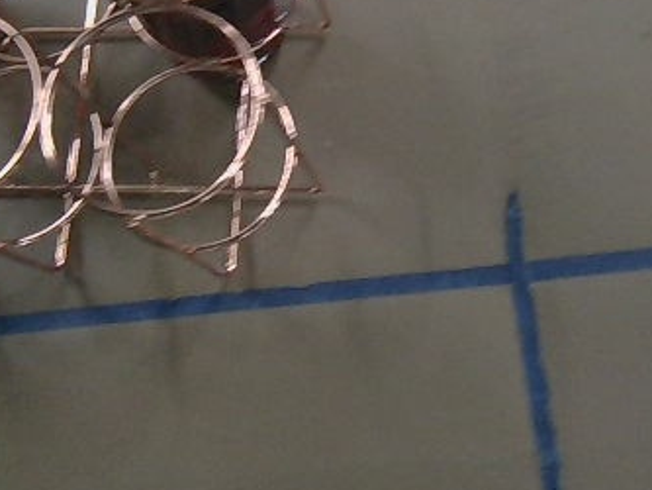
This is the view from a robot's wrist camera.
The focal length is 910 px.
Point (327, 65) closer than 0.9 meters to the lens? Yes
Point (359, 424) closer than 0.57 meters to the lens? Yes
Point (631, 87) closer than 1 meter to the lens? Yes
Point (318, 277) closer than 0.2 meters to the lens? No
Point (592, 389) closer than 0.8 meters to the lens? Yes
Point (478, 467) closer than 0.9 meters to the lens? Yes
